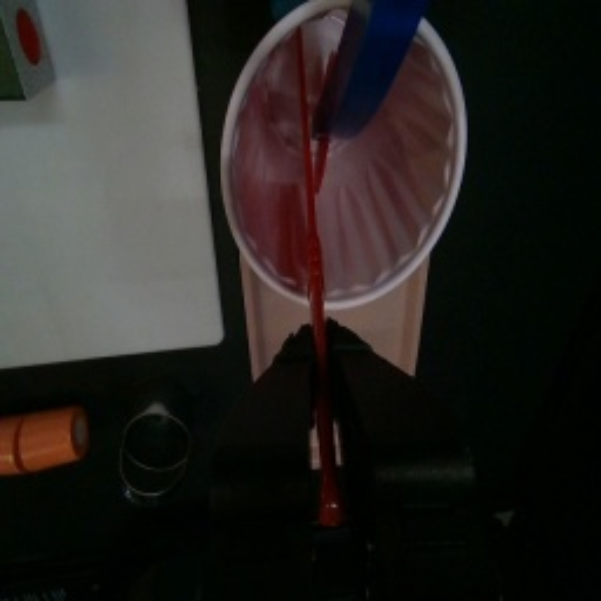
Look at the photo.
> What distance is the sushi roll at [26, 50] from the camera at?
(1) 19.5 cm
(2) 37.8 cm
1
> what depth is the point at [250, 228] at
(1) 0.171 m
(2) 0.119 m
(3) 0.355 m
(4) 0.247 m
1
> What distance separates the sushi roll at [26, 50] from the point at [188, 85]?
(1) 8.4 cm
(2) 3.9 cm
1
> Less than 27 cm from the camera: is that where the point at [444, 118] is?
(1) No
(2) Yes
2
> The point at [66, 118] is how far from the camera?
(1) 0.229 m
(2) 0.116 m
1
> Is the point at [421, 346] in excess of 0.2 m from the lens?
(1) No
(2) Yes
2
